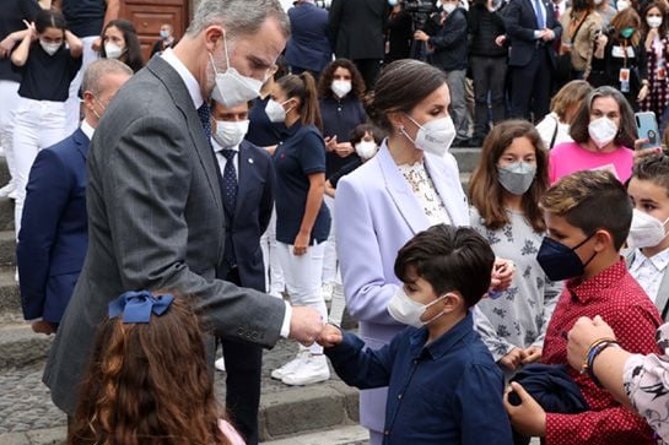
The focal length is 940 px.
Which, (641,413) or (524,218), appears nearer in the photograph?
(641,413)

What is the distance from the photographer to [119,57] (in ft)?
22.0

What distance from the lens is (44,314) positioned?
3897 mm

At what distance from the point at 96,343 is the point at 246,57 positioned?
920 mm

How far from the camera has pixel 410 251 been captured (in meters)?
2.68

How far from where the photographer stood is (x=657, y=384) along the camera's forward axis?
1.96 metres

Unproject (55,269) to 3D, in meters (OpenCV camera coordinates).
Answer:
(-1.14, 0.19, 3.87)

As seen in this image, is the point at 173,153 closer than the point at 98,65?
Yes

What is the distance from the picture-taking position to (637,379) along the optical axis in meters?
2.00

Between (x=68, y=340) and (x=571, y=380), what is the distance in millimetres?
1410

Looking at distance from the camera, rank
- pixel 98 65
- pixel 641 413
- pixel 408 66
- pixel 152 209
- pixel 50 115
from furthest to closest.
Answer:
pixel 50 115, pixel 98 65, pixel 408 66, pixel 152 209, pixel 641 413

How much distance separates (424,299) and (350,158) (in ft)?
16.6

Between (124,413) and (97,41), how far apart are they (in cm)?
587

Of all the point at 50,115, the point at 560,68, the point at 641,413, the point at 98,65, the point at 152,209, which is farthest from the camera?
the point at 560,68

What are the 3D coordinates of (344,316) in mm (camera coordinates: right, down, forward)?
(70, 667, 6637)

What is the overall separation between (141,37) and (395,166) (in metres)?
11.2

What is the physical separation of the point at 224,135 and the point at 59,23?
2.96 m

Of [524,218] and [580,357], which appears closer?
[580,357]

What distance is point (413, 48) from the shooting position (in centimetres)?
1098

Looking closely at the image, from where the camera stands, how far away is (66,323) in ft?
8.94

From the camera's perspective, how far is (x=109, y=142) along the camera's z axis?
2.43 m

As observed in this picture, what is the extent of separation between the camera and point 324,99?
7857mm

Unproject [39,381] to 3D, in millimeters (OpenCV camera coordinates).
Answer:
(-1664, 901, 5369)
